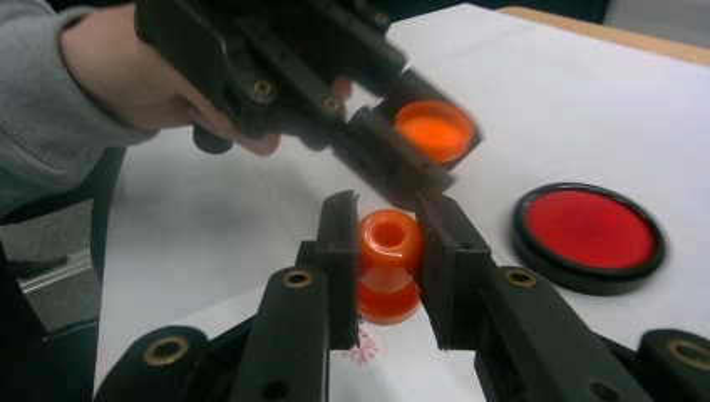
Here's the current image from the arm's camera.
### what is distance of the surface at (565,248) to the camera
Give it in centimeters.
Roughly 17.6 cm.

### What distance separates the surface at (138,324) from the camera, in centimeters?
Close to 18.3 cm.

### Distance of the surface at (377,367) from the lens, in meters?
Roughly 0.155 m.

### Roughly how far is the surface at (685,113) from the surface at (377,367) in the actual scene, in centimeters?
Close to 30.0 cm.

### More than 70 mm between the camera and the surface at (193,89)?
yes

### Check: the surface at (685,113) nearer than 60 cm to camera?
yes

